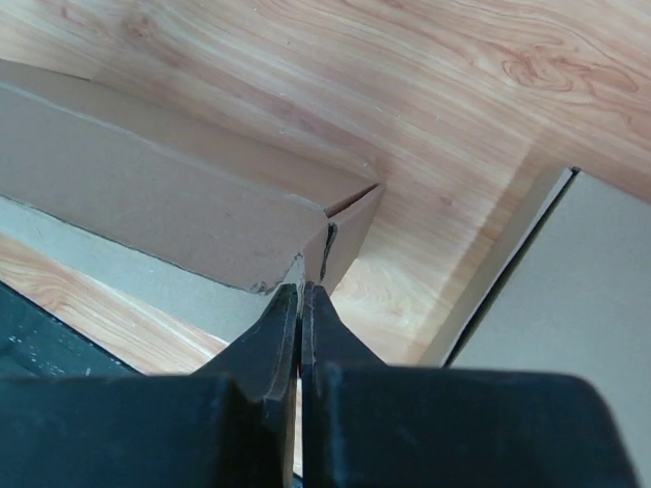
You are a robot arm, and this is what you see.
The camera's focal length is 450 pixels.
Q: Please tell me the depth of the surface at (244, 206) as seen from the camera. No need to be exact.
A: About 6 inches.
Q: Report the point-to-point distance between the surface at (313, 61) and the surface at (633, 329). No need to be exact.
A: It comes to 10 inches.
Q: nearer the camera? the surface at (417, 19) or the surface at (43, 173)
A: The surface at (43, 173) is closer to the camera.
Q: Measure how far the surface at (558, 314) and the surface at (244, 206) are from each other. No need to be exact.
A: approx 8 inches
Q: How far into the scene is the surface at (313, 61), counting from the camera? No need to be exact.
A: Its depth is about 13 inches.
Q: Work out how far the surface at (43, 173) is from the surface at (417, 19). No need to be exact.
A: I get 10 inches.
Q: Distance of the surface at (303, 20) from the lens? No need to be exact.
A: Maybe 13 inches.
